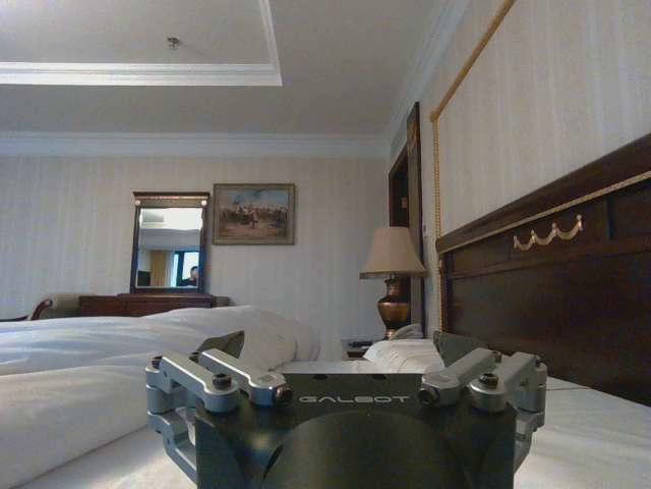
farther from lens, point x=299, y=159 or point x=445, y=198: point x=299, y=159
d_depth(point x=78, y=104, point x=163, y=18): 0.83 m
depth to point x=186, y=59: 2.90 m
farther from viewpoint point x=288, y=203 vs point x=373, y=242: point x=288, y=203
